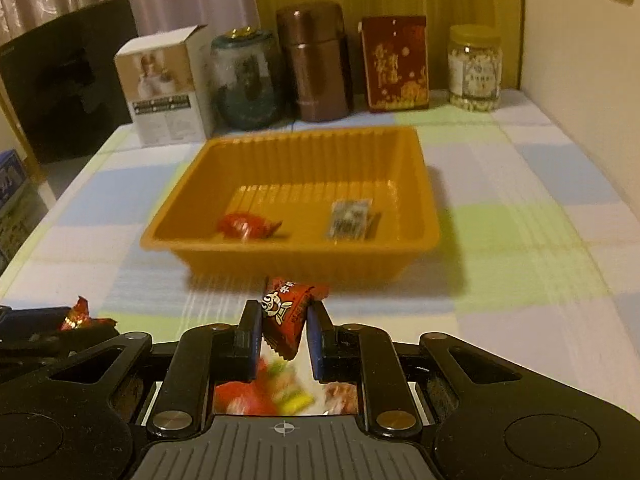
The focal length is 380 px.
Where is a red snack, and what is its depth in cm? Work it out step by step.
Pixel: (243, 226)
Endpoints: (219, 222), (275, 231)
Size in the image = sqrt((275 - 219)**2 + (231 - 222)**2) = 57 px
Physical size ~ 6.3 cm
Depth = focal length * physical size / size in the image = 380 * 6.3 / 57 = 42.0 cm
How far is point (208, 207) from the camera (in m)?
0.456
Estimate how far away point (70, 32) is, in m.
0.697
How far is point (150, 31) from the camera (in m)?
1.403
